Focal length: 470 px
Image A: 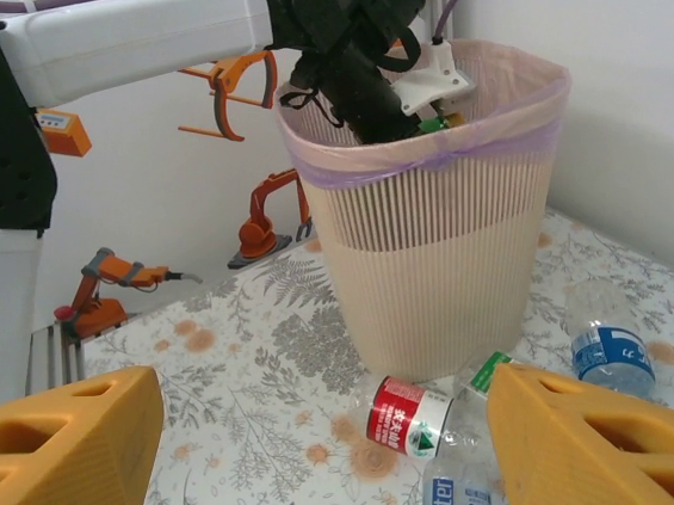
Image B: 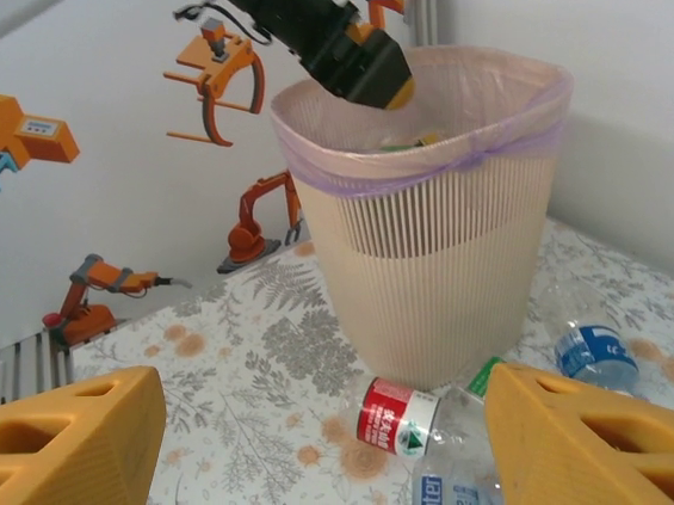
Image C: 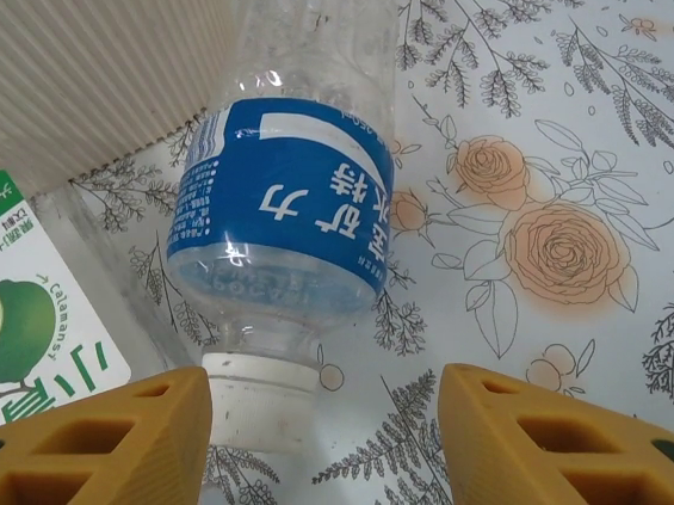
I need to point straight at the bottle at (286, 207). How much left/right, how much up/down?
0.4 in to the left, then 0.9 in up
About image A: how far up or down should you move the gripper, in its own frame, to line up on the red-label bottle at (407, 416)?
10.7 in down
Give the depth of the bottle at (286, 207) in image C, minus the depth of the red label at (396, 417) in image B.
-12.2 in
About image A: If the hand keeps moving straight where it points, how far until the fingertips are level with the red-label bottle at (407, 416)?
8.9 in
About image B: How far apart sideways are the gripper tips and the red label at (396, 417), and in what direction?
2.6 in to the right
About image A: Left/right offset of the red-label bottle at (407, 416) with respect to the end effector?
3.0 in to the right
